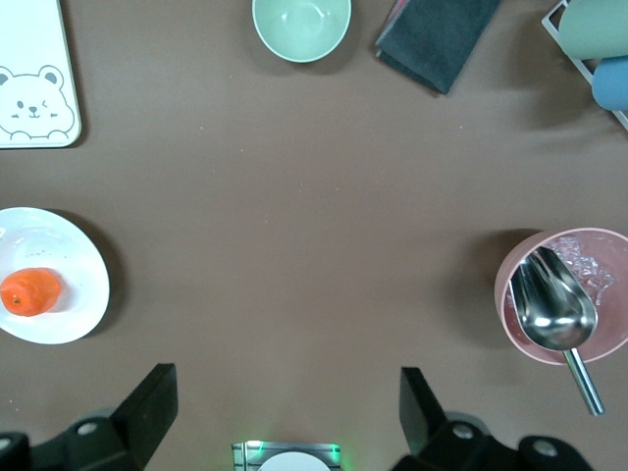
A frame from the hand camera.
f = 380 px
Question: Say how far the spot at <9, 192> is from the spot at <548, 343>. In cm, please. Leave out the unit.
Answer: 82.7

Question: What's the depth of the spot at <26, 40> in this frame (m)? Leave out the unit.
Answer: 0.522

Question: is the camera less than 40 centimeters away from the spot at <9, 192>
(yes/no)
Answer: no

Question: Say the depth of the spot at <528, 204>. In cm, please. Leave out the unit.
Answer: 56.3

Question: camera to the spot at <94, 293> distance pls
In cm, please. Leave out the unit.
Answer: 60.3

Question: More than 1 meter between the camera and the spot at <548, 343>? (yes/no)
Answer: no

